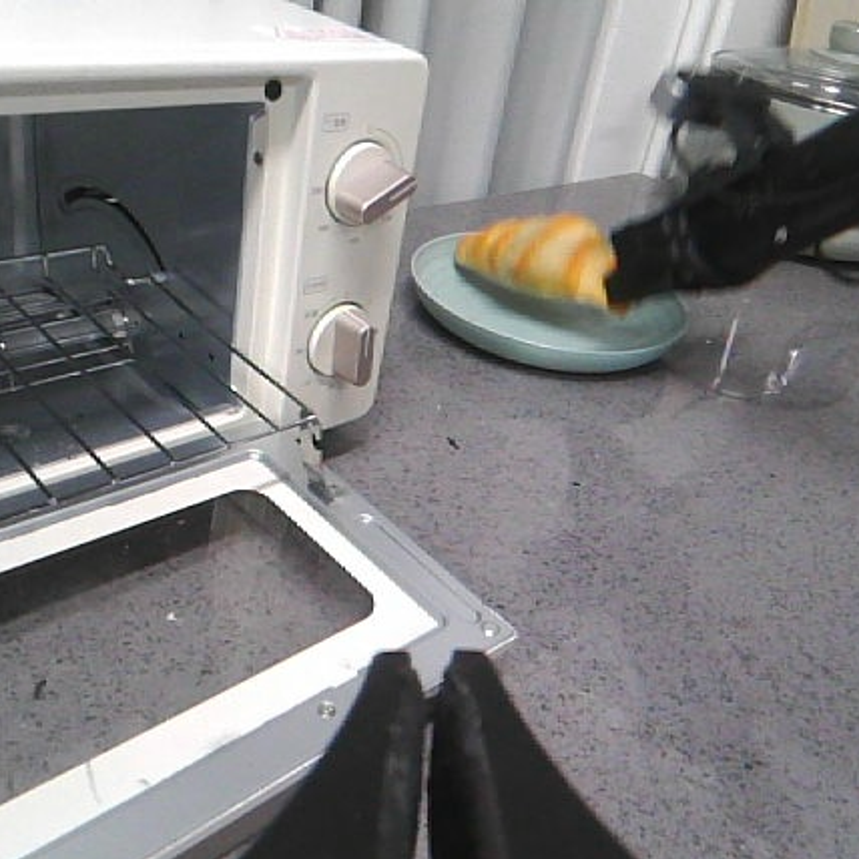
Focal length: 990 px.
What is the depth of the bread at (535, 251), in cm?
68.2
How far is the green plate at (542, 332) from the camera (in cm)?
67.5
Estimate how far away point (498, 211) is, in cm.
88.2
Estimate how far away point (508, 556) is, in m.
0.470
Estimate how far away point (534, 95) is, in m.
0.923
